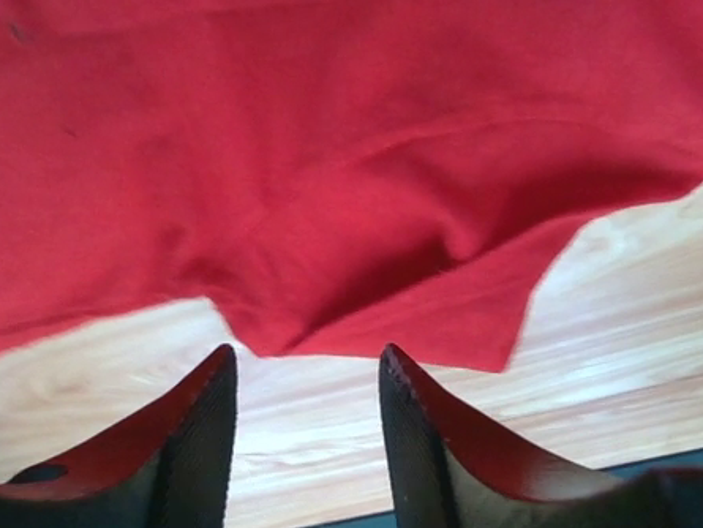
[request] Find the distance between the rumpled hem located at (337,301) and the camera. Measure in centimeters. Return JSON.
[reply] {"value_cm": 23.0}
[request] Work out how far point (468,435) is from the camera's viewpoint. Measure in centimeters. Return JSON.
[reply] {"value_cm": 9.3}
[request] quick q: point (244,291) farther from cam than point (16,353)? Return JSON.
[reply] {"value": false}
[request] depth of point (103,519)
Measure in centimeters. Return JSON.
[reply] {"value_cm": 5.5}
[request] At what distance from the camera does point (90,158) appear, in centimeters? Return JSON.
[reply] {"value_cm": 20.1}
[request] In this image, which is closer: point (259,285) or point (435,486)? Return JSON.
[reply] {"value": "point (435,486)"}
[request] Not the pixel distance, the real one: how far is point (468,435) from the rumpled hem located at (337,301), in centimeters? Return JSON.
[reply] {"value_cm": 14.0}
